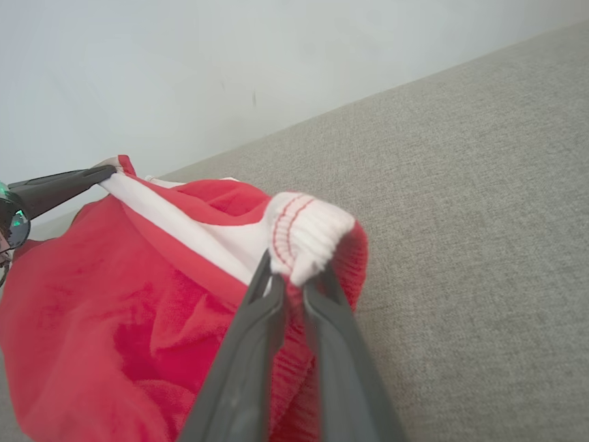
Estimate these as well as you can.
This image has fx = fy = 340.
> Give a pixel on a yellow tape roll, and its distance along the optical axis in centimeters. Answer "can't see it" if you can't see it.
can't see it
> How much distance separates the camera from the spot at (91, 61) in centimeters? Digits only.
50.5
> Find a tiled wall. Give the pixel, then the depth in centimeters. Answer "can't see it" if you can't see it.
can't see it
> Please tell me the depth of the pale wall @ (211, 42) as seen from the camera. Use centimeters. Digits only. Answer "can't see it" if you can't see it.
47.2
